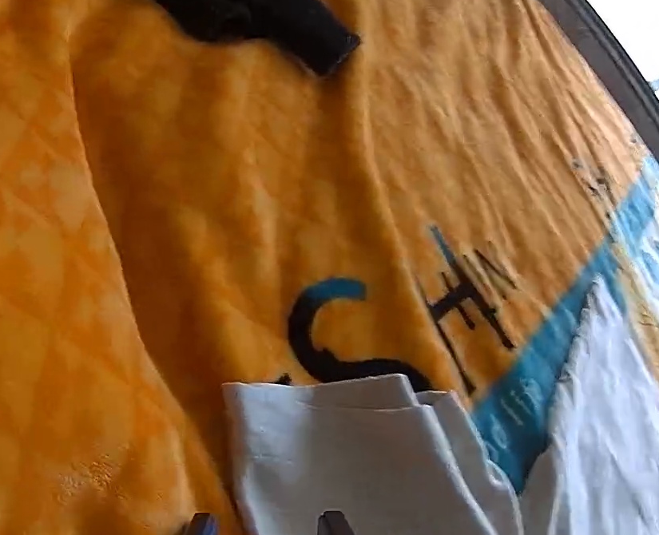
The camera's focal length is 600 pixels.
Determine the distance from point (123, 137) to point (613, 354). In cm, please. Just about 41.0cm.
Point (420, 361) is how far from point (464, 73)? In cm, please. About 41.9cm apart.
What depth does the camera see point (420, 361) at? In cm, please. About 26.3cm.
Which is farther away in this picture, point (501, 463) or point (123, 137)? I'd go with point (501, 463).
How far off is point (596, 88) from whoever took this picture? In cm, please. The camera is 124.4cm from point (596, 88).
i need the depth for point (613, 354)
In cm, please. Depth: 44.8cm.
Tell me how far into the scene point (430, 66) sits, measured from the camera. In cm, please. Close to 50.7cm.
How far back from the lens is point (464, 73)? In cm, please. Roughly 58.7cm from the viewpoint.
